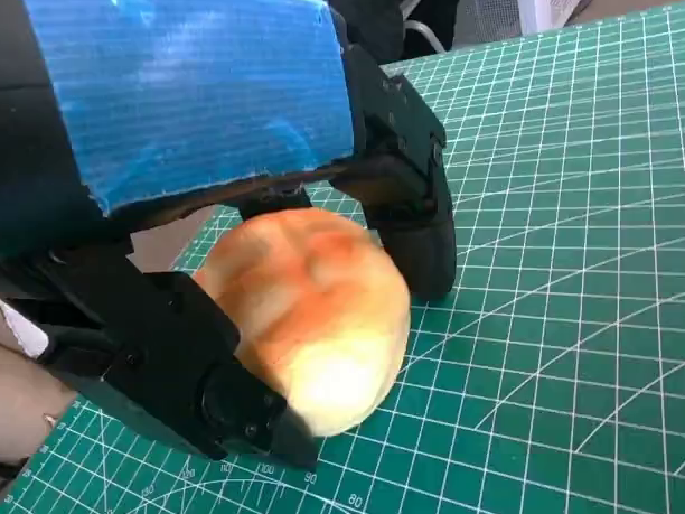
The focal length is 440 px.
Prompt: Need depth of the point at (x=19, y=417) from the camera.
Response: approximately 667mm

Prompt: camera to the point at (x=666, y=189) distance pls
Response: approximately 154mm

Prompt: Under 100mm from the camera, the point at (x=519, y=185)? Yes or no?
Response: no

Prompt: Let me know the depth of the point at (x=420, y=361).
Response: approximately 145mm

